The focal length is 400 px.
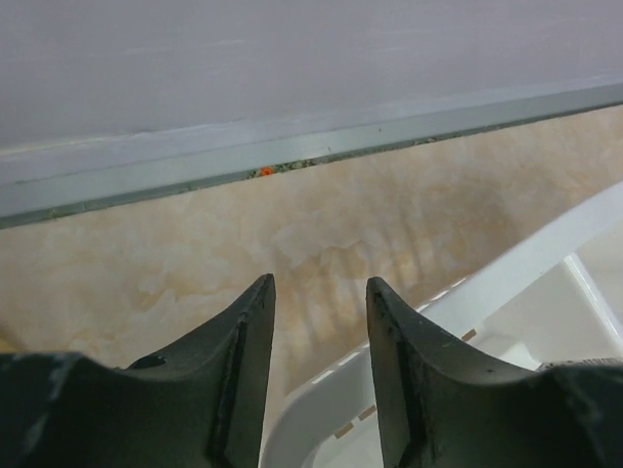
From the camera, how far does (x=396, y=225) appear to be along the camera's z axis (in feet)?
1.051

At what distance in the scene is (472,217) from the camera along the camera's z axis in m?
0.340

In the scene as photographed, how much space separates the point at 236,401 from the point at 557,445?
63mm

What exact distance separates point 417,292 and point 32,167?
0.949ft

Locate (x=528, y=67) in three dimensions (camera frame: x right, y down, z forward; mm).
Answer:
(193, -148, 349)

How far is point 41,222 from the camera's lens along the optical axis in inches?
10.23

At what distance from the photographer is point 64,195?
0.911 ft

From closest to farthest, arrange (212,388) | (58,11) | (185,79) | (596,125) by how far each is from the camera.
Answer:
(212,388)
(58,11)
(185,79)
(596,125)

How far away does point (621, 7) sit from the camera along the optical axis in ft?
0.961

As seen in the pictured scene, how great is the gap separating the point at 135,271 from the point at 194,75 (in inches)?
5.17

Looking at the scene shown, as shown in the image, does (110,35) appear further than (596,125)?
No

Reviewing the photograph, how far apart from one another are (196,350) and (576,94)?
48.2cm

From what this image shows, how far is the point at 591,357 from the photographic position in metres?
0.241

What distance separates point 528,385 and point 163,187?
0.291 meters

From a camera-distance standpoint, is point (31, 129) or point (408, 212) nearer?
point (31, 129)

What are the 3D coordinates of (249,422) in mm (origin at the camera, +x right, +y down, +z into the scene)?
(-15, 45, 96)

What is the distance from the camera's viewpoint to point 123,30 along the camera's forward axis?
186mm

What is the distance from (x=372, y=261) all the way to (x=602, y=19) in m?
0.258

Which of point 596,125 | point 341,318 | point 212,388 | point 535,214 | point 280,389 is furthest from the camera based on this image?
point 596,125

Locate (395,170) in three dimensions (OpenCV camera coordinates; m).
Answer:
(0.070, -0.053, 0.332)

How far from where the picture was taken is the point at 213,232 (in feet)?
0.931

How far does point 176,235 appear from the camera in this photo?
0.910 feet

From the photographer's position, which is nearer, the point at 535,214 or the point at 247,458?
the point at 247,458
